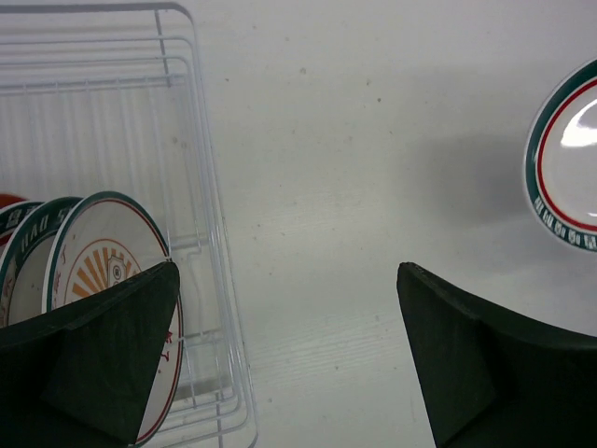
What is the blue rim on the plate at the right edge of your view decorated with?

The outer rim of that plate is green rather than blue, and it has white marks on it.

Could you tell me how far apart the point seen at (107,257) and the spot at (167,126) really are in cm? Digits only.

18.8

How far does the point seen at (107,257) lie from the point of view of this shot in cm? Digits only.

29.6

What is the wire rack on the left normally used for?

Holding dishes while they dry

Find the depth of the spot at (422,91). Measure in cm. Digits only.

50.2

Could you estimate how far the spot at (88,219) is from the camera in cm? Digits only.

26.4

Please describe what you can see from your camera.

A white wire rack stands on a pale surface at the left, with several plates upright in it, the front one showing an orange sunburst design. Another plate with a green and red rim is partly in view at the right edge. Your two dark gripper fingers reach in from the bottom corners.

